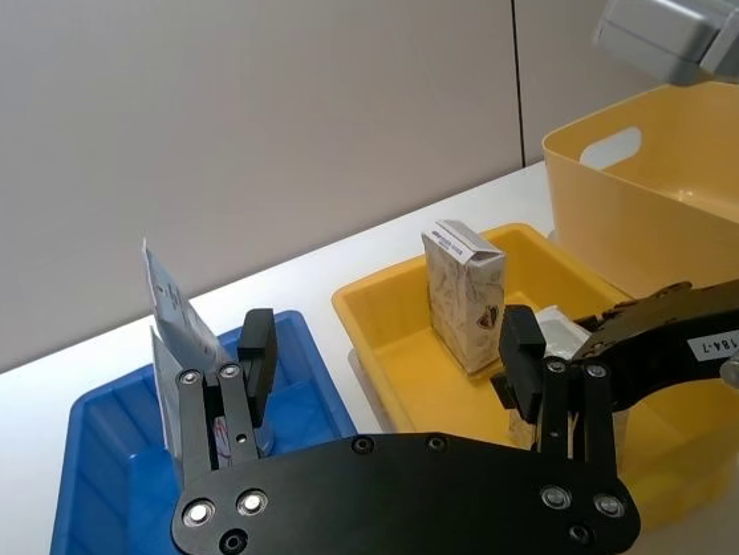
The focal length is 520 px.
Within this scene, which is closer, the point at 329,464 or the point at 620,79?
the point at 329,464

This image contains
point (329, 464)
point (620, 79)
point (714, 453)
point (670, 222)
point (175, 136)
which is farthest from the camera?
point (620, 79)

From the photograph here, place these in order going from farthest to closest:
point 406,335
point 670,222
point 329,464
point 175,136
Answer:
point 175,136
point 406,335
point 670,222
point 329,464

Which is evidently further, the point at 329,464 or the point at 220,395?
the point at 220,395

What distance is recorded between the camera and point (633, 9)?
17.7 cm

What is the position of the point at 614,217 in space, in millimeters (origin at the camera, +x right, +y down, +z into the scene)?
(174, -43, 368)

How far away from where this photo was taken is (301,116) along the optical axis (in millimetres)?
547

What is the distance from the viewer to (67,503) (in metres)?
0.30

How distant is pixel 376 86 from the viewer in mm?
569

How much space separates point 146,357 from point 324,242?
0.774 feet

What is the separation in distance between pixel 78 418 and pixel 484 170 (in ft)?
1.79

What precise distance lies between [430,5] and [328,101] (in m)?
0.15

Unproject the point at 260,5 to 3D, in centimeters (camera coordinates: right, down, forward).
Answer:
(-10.2, -25.4, 47.8)

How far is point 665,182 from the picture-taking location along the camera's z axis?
54.6 centimetres

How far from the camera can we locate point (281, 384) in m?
0.43

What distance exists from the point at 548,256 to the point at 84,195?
41.7 cm

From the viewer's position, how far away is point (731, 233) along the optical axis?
296mm

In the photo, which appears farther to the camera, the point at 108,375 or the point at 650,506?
the point at 108,375

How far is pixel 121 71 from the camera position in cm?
45.1

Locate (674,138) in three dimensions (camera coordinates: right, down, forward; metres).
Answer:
(0.306, -0.139, 0.515)

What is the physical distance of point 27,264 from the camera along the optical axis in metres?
0.49

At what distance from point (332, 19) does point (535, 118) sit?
315 mm

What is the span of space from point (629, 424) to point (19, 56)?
529 mm
